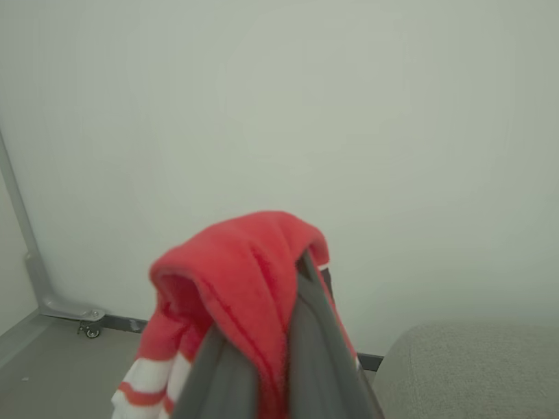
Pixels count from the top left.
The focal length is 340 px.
> Which of these is closer to the viewer: the surface at <359, 158> or the surface at <487, 333>?
Options: the surface at <359, 158> | the surface at <487, 333>
the surface at <487, 333>
> At what distance from the camera does the surface at <265, 73> appear?
Options: 1508 mm | 994 mm | 655 mm | 2288 mm
655 mm
> So how far is the surface at <265, 73> from the surface at <392, 31>?
Options: 1305 mm | 732 mm | 411 mm | 231 mm
231 mm
> What's the distance to the surface at <392, 31> from the camera position?
Options: 827 mm | 587 mm
587 mm
> Could you estimate how far the surface at <112, 99> is from the camera?
Options: 745 mm | 1491 mm
745 mm
